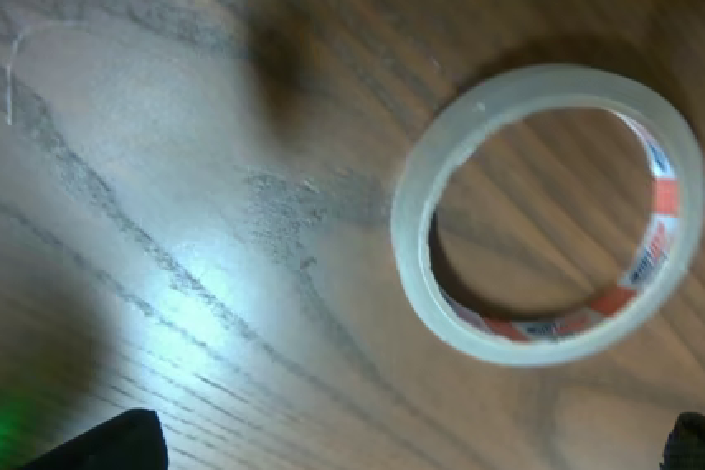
[INFO] end effector approach offset of the tape roll at pixel (x=529, y=91): 73 mm
[INFO] the tape roll at pixel (x=529, y=91) lateral side relative to the gripper: Right
